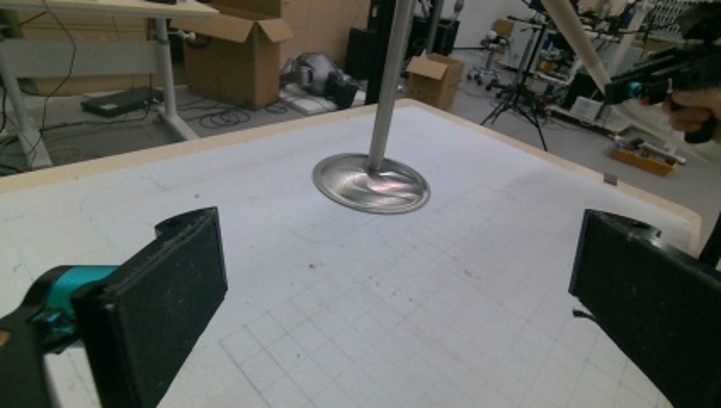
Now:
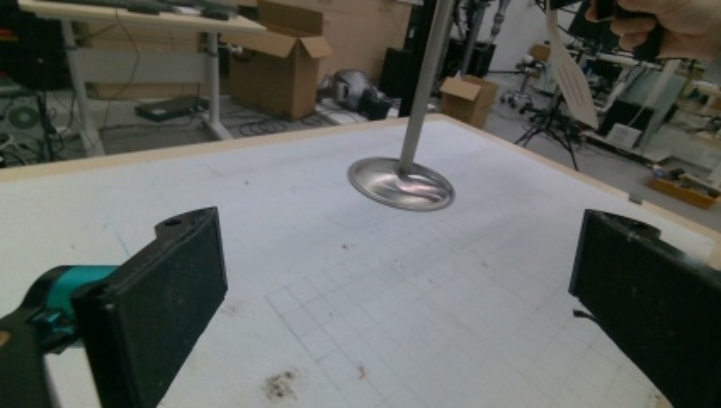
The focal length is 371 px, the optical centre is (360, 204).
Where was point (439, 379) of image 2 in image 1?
out of view
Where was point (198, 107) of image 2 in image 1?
[152, 100]
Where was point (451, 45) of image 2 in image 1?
[415, 22]
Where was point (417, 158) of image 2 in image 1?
[387, 153]
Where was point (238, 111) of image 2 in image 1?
[197, 101]
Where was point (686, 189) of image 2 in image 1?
[645, 158]
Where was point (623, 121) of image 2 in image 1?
[585, 94]
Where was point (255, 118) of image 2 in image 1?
[216, 108]
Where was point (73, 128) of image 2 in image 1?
[9, 130]
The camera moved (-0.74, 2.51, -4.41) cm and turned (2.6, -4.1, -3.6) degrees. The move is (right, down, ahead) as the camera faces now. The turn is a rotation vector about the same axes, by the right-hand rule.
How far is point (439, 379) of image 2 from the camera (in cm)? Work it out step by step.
Same point in image 1: out of view, so can't triangulate
Estimated depth ≈ 25.7 cm
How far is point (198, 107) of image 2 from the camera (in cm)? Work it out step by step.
Same point in image 1: (152, 100)
Lens distortion: small
Corrected for the turn = (152, 100) rotated by (-2.6, 4.1, 3.6) degrees = (194, 110)
Disparity in x = 194 - 198 = -4 px, too small to triangulate
Estimated depth ≈ 222.9 cm
